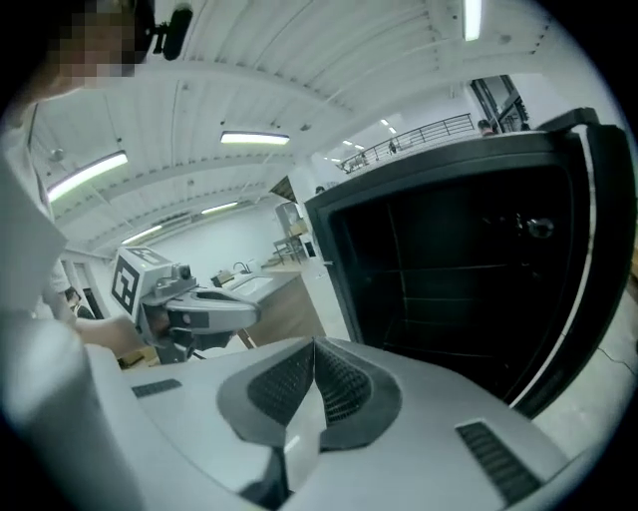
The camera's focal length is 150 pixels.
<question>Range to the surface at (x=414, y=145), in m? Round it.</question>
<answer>roughly 5.10 m</answer>
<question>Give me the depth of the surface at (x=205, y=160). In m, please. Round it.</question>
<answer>roughly 2.04 m</answer>
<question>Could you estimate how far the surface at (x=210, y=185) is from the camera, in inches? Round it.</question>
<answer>roughly 116 in</answer>
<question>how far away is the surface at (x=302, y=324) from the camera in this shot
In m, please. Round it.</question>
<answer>roughly 0.98 m</answer>
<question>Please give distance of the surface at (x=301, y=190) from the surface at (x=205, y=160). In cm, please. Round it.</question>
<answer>roughly 241 cm</answer>
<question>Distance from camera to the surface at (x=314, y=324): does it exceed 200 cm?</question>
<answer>no</answer>
